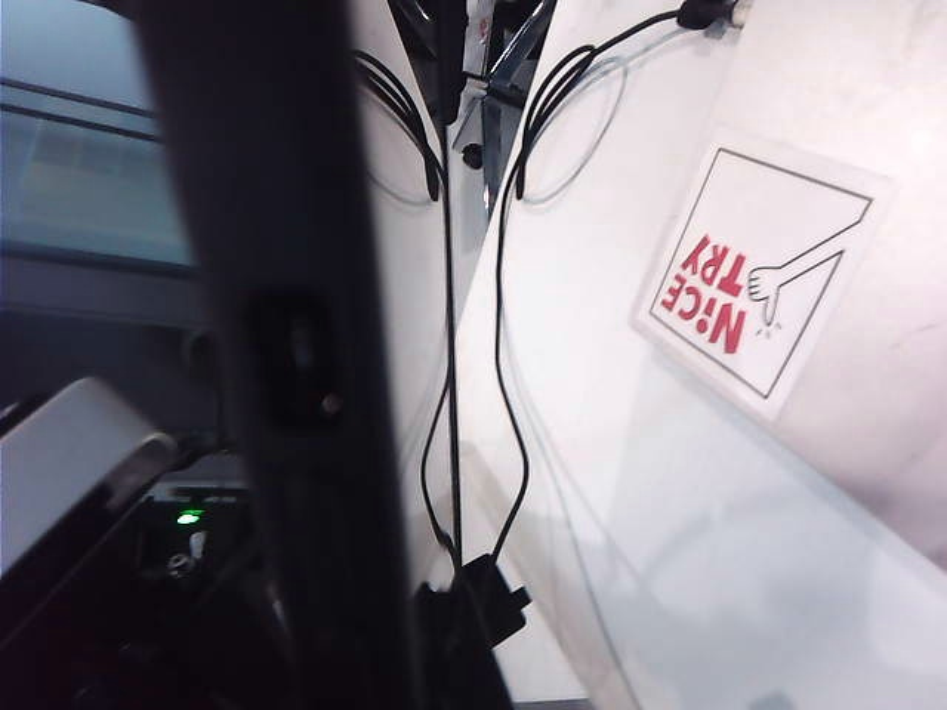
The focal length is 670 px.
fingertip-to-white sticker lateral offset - 116 mm right
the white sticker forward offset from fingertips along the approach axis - 182 mm
